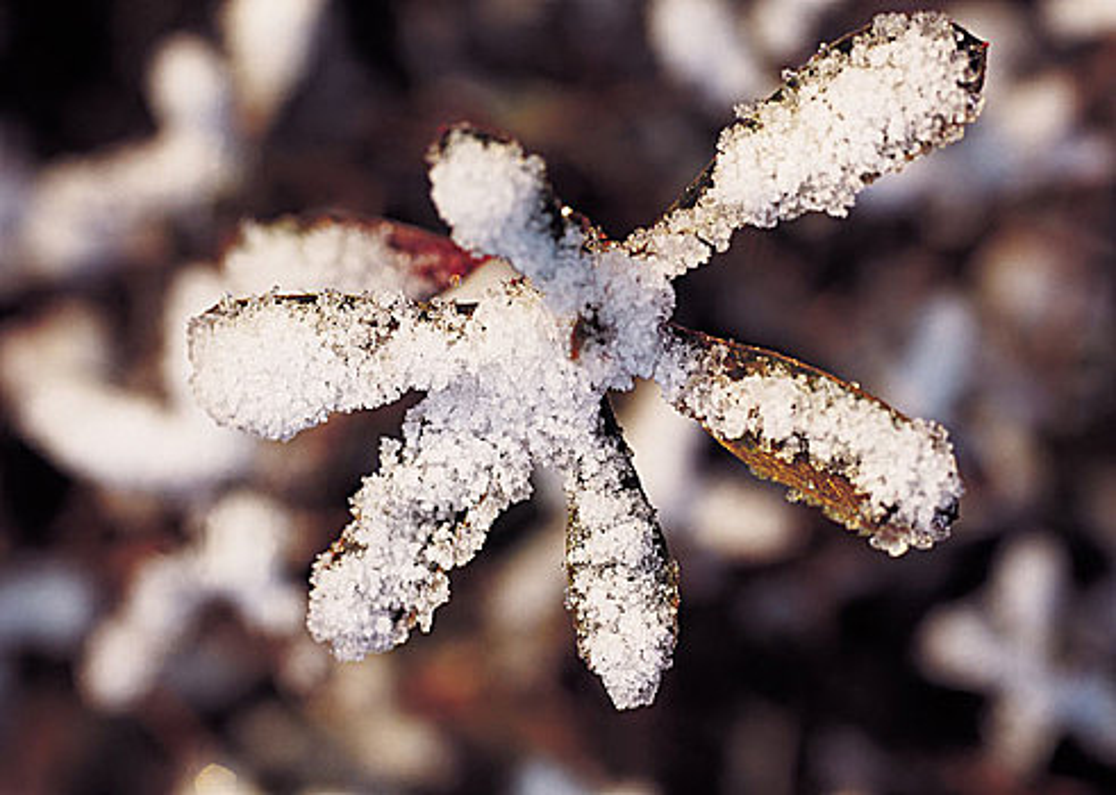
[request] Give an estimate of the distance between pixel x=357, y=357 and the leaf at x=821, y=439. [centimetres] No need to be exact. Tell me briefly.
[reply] They're about 3 cm apart.
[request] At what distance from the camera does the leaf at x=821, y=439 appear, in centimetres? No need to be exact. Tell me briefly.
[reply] 10 cm or so.
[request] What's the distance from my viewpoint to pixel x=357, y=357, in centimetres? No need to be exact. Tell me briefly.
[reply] 10 cm, roughly.
